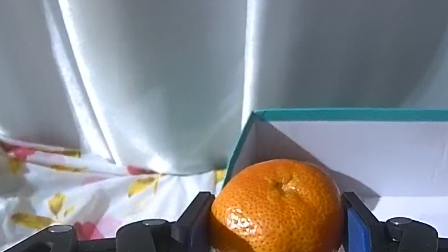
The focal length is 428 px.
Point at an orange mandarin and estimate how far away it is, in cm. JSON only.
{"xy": [276, 222], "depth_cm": 11.4}
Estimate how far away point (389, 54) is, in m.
0.399
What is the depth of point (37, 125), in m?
0.419
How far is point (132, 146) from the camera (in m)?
0.418
